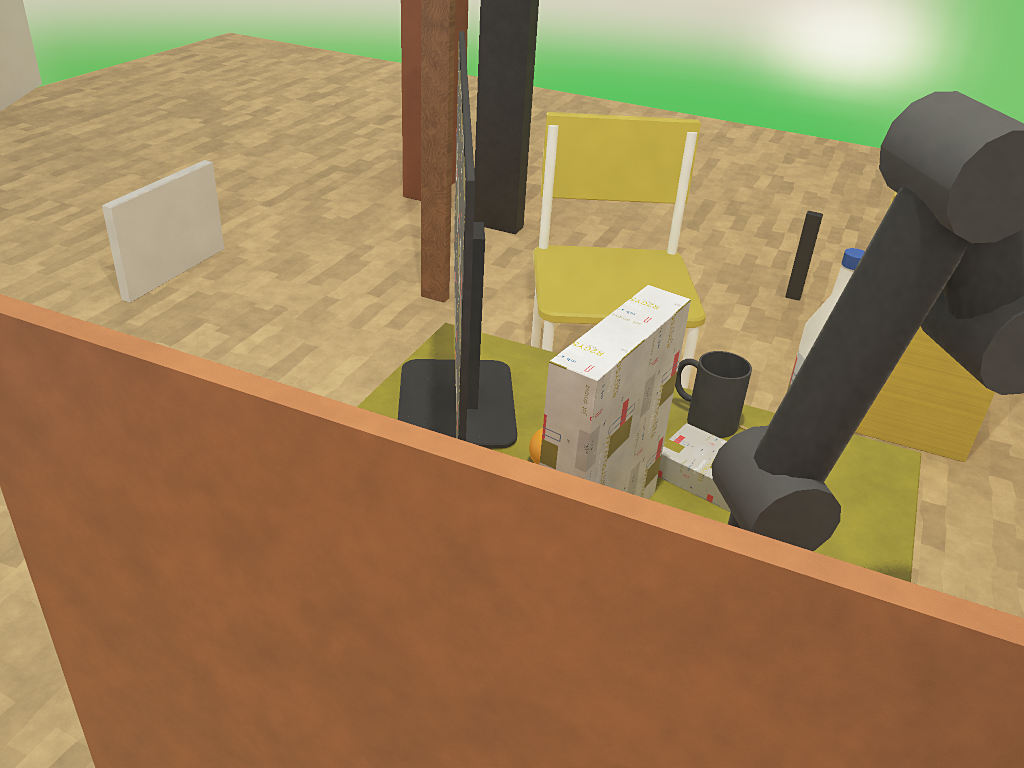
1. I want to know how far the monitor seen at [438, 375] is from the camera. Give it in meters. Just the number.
1.378
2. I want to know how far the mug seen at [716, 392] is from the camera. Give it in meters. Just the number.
1.259
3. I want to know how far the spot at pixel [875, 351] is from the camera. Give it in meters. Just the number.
0.781
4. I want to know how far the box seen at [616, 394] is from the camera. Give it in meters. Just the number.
0.934
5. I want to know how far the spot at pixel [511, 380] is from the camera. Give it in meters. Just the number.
1.381
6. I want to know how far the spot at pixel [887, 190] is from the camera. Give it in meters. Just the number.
4.495
